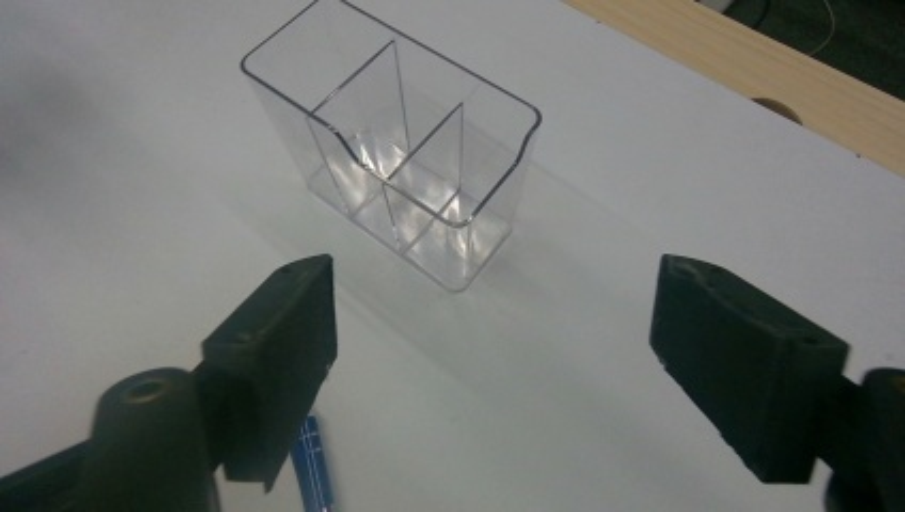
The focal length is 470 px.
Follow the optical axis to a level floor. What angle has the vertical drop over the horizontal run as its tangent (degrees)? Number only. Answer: 66
